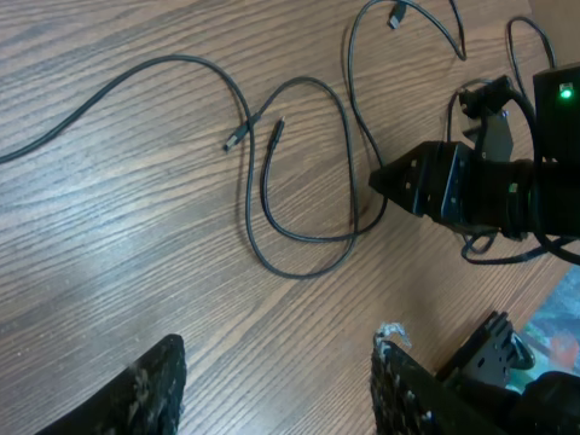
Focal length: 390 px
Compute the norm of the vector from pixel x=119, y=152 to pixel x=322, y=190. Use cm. 20.3 centimetres
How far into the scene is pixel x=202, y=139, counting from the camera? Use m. 0.357 metres
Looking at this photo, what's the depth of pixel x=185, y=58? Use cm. 35.5 centimetres
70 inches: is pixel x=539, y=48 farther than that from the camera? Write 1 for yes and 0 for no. 0
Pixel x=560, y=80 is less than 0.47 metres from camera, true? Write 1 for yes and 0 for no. 1
